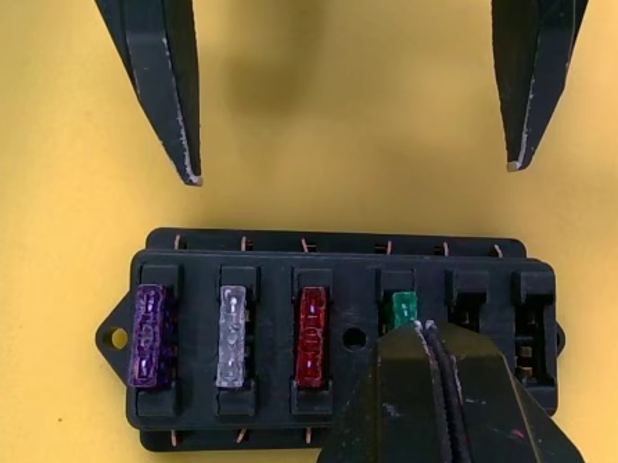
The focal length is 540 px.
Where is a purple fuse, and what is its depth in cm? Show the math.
Location: (150, 372)
Edge pixels: (149, 389), (159, 284)
Size in the image = sqrt((159 - 149)^2 + (389 - 284)^2) = 105 px
Real size: about 2.0 cm
Depth = focal length * real size / size in the image = 540 * 2.0 / 105 = 10.3 cm
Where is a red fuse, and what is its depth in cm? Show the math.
Location: (313, 295)
Edge pixels: (309, 387), (314, 287)
Size in the image = sqrt((314 - 309)^2 + (387 - 287)^2) = 100 px
Real size: about 2.0 cm
Depth = focal length * real size / size in the image = 540 * 2.0 / 100 = 10.8 cm
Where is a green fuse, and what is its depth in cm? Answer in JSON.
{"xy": [406, 298], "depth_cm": 11.3}
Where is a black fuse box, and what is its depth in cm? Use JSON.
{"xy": [480, 284], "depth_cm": 11.6}
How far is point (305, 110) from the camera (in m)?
0.145
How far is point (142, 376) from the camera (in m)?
0.099
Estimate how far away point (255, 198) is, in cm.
13.8
